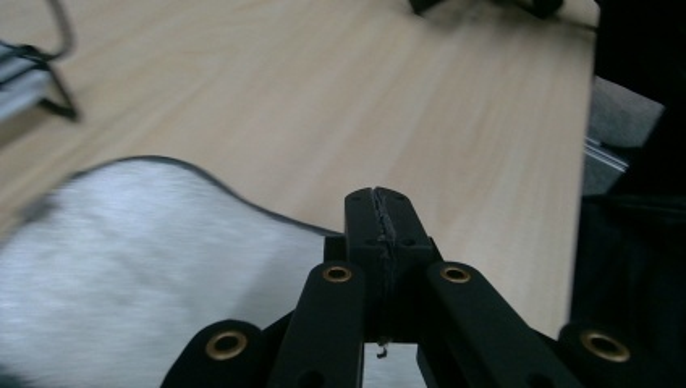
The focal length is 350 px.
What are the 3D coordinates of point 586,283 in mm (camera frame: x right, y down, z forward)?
(179, 66, 256)

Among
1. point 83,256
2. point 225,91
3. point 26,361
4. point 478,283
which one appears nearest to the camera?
point 478,283

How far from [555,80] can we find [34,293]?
0.340m

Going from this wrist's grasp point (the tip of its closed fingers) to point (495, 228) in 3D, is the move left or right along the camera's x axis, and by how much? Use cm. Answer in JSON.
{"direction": "right", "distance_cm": 7.1}

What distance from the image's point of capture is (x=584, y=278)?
259mm

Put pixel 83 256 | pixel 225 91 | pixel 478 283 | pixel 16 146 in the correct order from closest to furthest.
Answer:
1. pixel 478 283
2. pixel 83 256
3. pixel 16 146
4. pixel 225 91

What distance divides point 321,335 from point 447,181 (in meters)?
0.158

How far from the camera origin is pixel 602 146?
1269mm

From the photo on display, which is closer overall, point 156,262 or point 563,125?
point 156,262

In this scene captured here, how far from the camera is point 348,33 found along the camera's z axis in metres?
0.258

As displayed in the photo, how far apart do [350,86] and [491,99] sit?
10.1 cm

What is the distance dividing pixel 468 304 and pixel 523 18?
344 mm

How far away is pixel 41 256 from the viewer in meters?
0.139

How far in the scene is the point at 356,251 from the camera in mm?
79

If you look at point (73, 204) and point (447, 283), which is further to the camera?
point (73, 204)

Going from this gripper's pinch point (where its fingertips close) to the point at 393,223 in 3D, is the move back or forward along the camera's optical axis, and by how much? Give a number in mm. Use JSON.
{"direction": "back", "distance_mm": 26}

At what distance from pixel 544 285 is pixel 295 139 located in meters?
0.149

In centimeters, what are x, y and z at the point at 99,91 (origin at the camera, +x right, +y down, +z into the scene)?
(-13.1, -5.5, 18.7)

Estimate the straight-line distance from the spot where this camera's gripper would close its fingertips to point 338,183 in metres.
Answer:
0.072

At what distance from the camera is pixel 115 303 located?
0.441 ft

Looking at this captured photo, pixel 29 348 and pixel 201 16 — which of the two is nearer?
pixel 29 348

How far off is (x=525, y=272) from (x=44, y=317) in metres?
0.206

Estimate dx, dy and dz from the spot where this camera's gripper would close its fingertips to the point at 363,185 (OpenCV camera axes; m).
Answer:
(0.001, -0.012, 0.072)

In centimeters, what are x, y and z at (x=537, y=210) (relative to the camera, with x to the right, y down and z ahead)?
(11.0, 0.9, 19.8)

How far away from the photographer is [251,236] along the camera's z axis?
15.9 cm

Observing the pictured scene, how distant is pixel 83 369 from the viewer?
4.80 inches

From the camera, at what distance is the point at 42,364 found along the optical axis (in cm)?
12.0
